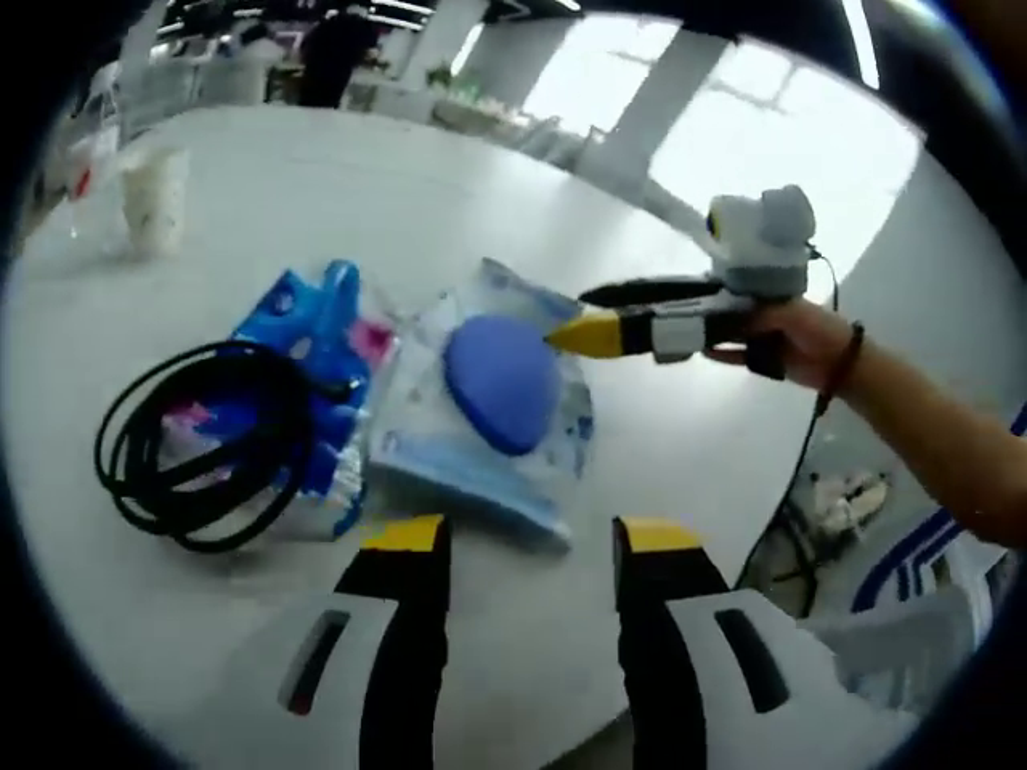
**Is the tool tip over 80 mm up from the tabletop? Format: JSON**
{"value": false}

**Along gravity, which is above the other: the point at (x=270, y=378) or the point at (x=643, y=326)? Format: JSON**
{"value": "point at (x=643, y=326)"}

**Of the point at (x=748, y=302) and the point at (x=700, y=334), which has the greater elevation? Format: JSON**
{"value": "point at (x=748, y=302)"}

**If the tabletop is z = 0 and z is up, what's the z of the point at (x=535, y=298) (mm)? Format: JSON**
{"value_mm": 19}

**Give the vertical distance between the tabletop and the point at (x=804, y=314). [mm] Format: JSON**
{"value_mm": 150}

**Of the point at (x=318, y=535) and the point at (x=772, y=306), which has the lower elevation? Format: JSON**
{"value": "point at (x=318, y=535)"}

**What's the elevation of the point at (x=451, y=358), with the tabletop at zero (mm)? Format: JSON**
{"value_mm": 18}

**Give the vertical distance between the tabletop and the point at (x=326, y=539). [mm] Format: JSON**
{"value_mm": 0}

